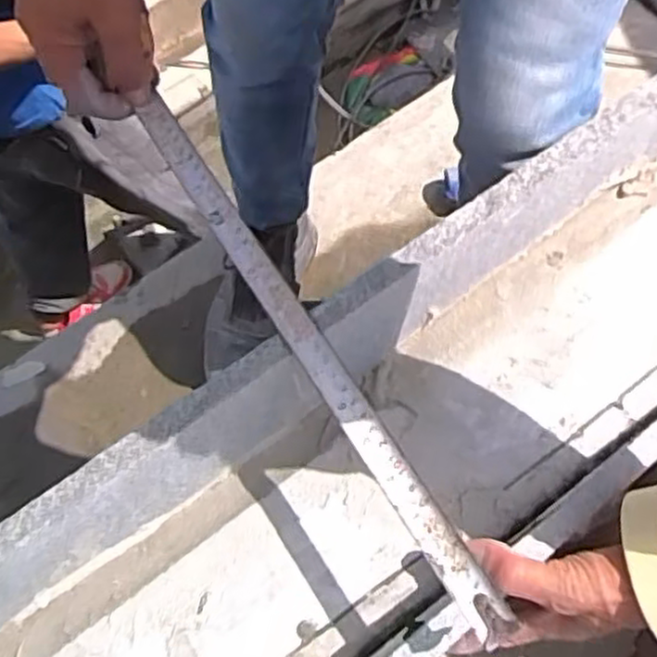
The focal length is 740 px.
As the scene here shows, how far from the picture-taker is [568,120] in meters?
0.525

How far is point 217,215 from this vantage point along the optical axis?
489 millimetres

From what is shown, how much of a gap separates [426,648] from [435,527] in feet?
0.267

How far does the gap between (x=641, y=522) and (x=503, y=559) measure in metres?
0.082

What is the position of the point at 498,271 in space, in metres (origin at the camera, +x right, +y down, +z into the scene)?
(0.132, -0.045, 0.568)

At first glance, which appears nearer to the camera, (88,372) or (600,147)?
(600,147)

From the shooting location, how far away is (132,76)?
51.2cm

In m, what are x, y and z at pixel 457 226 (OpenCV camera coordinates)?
(0.083, -0.066, 0.473)

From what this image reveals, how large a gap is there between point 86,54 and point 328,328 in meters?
0.247

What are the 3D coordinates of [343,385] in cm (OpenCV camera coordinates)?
(0.9, 3.3, 43.3)

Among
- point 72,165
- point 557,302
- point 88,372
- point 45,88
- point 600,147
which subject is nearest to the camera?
point 600,147

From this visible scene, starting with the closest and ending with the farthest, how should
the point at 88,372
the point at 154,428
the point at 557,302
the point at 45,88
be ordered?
the point at 154,428 → the point at 557,302 → the point at 88,372 → the point at 45,88

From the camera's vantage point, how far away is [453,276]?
1.673 feet

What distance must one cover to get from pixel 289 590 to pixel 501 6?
0.406 m

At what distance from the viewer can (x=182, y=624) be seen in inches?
19.42

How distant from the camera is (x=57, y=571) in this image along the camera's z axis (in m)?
0.480

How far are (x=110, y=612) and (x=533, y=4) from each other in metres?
0.481

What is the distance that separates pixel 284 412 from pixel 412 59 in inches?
76.04

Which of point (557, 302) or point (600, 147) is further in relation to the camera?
point (557, 302)

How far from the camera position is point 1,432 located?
1.012 m

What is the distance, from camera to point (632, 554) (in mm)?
410

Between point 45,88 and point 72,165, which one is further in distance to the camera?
point 72,165

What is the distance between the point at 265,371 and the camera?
0.442 m
